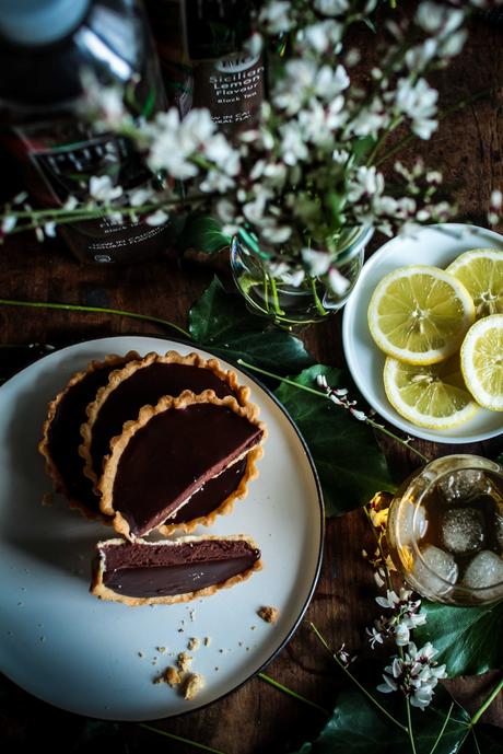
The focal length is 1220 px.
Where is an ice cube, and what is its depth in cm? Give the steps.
Pixel: (463, 485)
Edge pixels: (439, 490), (489, 479)
Span in pixels = sqrt((489 - 439)**2 + (490 - 479)**2) = 51 px
Actual span ~ 3.0 cm
Distance = focal length * actual span / span in pixels = 1220 * 3.0 / 51 = 71.8 cm
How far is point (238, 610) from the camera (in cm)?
70.0
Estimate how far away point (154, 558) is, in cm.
69.1
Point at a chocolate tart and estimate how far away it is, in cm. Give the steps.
Pixel: (150, 393)
Edge pixels: (126, 367), (226, 511)
Span in pixels = sqrt((226 - 126)**2 + (511 - 367)**2) = 175 px
Actual span ~ 9.9 cm
Distance = focal length * actual span / span in pixels = 1220 * 9.9 / 175 = 69.0 cm
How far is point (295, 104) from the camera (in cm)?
51.2
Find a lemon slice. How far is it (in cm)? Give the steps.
Pixel: (420, 314)
Edge pixels: (369, 321), (474, 306)
Span in pixels = sqrt((474 - 369)**2 + (321 - 306)**2) = 106 px
Actual span ~ 6.2 cm
Distance = focal length * actual span / span in pixels = 1220 * 6.2 / 106 = 71.4 cm
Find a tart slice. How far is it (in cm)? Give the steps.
Pixel: (172, 567)
Edge pixels: (93, 578), (259, 558)
Span in pixels = sqrt((259 - 93)**2 + (578 - 558)**2) = 167 px
Actual span ~ 9.5 cm
Distance = focal length * actual span / span in pixels = 1220 * 9.5 / 167 = 69.4 cm
